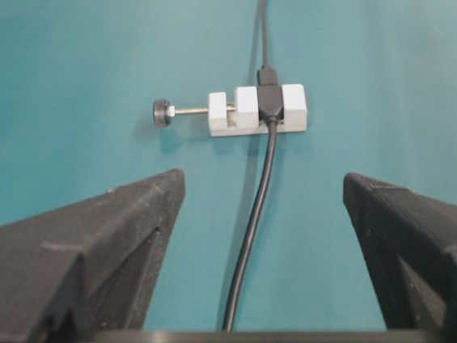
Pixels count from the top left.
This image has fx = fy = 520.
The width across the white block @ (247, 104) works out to 1.4 cm.
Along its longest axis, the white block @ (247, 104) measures 2.9 cm.
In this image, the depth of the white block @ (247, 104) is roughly 33.9 cm.
